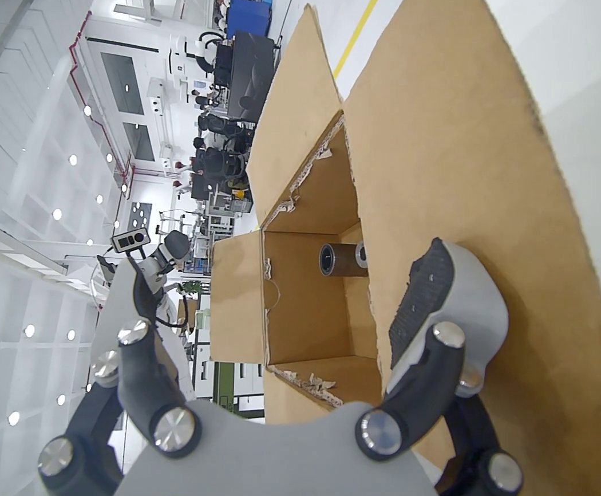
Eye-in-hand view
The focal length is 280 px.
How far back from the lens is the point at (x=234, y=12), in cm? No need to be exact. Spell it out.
Three hundred sixty-eight centimetres

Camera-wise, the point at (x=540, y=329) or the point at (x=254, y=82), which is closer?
The point at (x=540, y=329)

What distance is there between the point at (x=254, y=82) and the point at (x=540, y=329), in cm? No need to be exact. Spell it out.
Four hundred five centimetres

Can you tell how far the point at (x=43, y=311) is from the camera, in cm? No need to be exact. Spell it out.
Four hundred eighty-two centimetres

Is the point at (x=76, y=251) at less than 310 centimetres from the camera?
No

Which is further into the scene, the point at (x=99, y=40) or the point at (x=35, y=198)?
The point at (x=99, y=40)

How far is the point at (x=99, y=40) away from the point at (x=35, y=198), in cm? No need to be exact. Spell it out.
Three hundred forty-six centimetres

